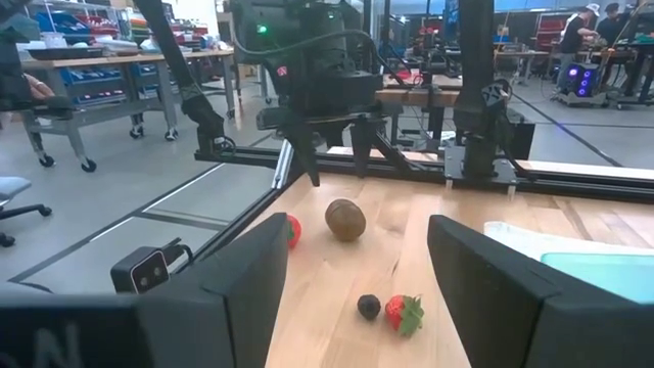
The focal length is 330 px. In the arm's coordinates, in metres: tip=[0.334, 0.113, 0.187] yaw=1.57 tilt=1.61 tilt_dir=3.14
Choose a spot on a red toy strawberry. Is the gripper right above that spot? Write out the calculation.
Red toy strawberry: at (403, 308)
Spot straight below the gripper: below the picture
Error right in the picture ~ 0.060 m
Error up in the picture ~ 0.160 m
Picture right, in the arm's axes = (cos(yaw), sin(yaw)) = (cos(1.57), sin(1.57)) = (0.001, 1.000)
Picture up, in the arm's axes = (-sin(yaw), cos(yaw)) = (-1.000, 0.001)
Move = error right * picture right + error up * picture up = 0.060 * (0.001, 1.000) + 0.160 * (-1.000, 0.001) = (-0.160, 0.060) m
New position = tip + move = (0.334, 0.113) + (-0.160, 0.060) = (0.174, 0.173) m
Length of the move = sqrt((-0.160)**2 + 0.060**2) = 0.171 m
Lined up (within 0.02 m)? 0.171 >= 0.02, so no
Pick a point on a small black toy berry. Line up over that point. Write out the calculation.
Small black toy berry: at (369, 306)
Spot straight below the gripper: below the picture
Error right in the picture ~ 0.030 m
Error up in the picture ~ 0.175 m
Picture right, in the arm's axes = (cos(yaw), sin(yaw)) = (cos(1.57), sin(1.57)) = (0.001, 1.000)
Picture up, in the arm's axes = (-sin(yaw), cos(yaw)) = (-1.000, 0.001)
Move = error right * picture right + error up * picture up = 0.030 * (0.001, 1.000) + 0.175 * (-1.000, 0.001) = (-0.175, 0.030) m
New position = tip + move = (0.334, 0.113) + (-0.175, 0.030) = (0.159, 0.143) m
Length of the move = sqrt((-0.175)**2 + 0.030**2) = 0.178 m
Lined up before the move (within 0.02 m)? 0.178 >= 0.02, so no
